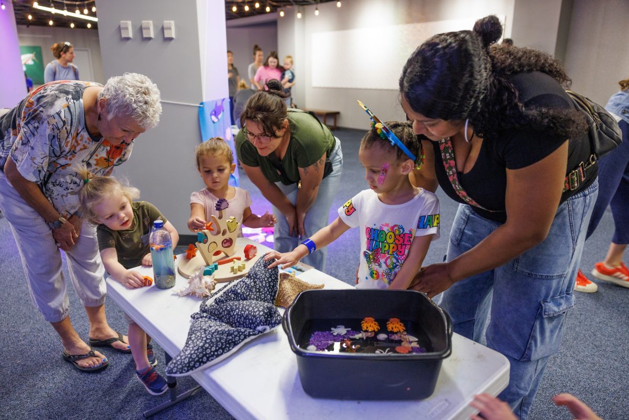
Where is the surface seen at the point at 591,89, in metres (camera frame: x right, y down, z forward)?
(3.50, -1.52, 5.48)

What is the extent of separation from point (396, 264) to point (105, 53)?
2639 millimetres

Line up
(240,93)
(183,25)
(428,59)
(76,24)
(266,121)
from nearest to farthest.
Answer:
(428,59) < (266,121) < (183,25) < (240,93) < (76,24)

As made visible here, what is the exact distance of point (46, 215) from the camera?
169 cm

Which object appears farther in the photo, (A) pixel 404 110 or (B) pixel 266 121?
(B) pixel 266 121

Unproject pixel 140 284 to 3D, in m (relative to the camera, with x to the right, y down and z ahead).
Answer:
(-0.56, 0.24, 1.40)

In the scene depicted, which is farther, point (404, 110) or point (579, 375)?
point (579, 375)

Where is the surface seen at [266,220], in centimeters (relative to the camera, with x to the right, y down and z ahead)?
(-22, 5, 200)

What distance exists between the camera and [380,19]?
27.5ft

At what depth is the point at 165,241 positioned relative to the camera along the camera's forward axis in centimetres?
139

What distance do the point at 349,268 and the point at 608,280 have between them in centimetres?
163

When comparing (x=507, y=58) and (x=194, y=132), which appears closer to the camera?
(x=507, y=58)

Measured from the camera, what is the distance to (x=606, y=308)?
2.46 m

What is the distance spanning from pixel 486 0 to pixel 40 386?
23.7 ft

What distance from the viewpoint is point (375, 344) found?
0.99 meters

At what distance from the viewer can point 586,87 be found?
5527 mm

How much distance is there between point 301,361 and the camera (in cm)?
83

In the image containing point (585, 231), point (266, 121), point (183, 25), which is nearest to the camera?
point (585, 231)

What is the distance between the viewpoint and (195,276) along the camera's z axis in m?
1.37

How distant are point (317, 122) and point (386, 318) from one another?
1.28 metres

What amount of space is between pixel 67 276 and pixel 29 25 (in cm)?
1326

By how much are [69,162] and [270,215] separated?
0.83 metres

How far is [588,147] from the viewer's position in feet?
3.59
